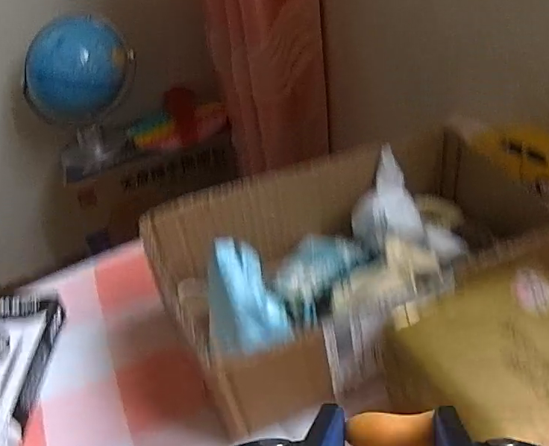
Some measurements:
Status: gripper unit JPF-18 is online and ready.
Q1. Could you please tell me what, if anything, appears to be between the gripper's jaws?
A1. A smooth, rounded orange object

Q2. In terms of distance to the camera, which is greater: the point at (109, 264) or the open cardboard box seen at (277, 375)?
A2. point at (109, 264)

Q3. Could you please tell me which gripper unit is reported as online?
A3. The gripper unit reported as online is JPF-18.

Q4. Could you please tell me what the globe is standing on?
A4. The globe is standing on top of a box in the background.

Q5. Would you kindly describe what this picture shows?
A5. The slightly blurry picture shows an open cardboard box holding pale blue, white and cream items on a red-and-white checked surface, with a globe and a pinkish curtain in the background.

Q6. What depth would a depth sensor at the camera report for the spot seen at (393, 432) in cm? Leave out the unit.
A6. 13.7

